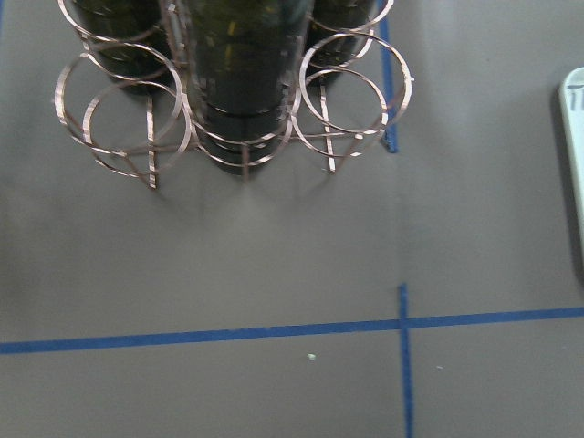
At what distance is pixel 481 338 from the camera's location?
425 millimetres

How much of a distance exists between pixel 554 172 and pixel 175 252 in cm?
41.2

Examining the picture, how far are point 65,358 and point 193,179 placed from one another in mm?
199

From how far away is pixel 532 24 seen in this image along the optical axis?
49.5 cm

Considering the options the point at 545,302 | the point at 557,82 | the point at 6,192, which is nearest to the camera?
the point at 6,192

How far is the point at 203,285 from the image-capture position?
403 millimetres

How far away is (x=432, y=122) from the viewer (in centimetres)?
45.9

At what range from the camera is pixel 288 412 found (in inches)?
15.45

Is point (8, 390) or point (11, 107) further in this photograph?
point (11, 107)

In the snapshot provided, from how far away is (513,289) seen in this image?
43.7 centimetres

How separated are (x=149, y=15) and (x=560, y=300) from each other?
1.566 feet

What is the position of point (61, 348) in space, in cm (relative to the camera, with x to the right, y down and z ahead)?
(-20.6, 11.3, 37.8)

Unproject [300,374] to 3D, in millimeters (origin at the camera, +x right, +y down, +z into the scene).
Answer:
(8, 144, 399)

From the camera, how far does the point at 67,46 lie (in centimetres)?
42.3

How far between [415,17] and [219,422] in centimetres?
46.9

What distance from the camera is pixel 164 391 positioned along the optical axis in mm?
383

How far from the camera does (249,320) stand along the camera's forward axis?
40.2cm

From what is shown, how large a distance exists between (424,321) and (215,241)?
0.22 meters

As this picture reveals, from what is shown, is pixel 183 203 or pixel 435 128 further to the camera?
pixel 435 128

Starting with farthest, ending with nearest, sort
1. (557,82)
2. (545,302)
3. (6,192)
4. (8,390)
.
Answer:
1. (557,82)
2. (545,302)
3. (6,192)
4. (8,390)

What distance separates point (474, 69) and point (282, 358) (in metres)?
0.38

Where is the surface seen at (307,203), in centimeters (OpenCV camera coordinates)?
(1.6, -1.9, 42.7)

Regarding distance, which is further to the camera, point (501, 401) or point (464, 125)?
point (464, 125)
